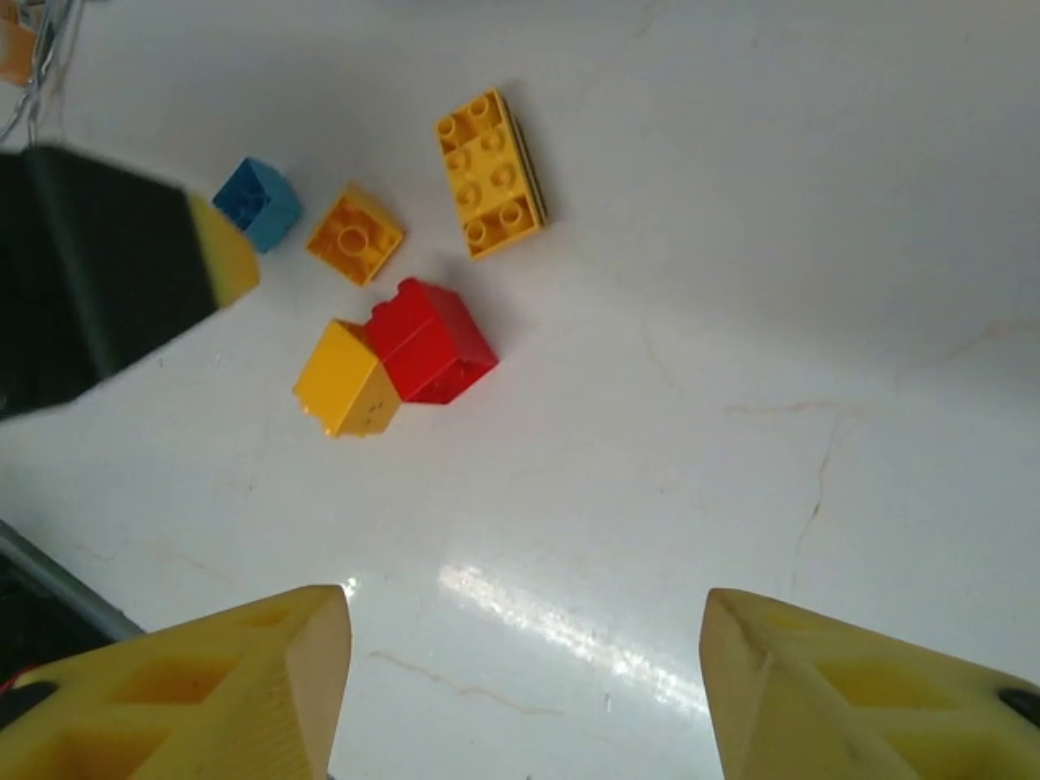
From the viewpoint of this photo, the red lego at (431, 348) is 9.6 inches away.
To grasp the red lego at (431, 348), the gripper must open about 1.6 inches.
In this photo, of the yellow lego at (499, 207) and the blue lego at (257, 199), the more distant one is the blue lego.
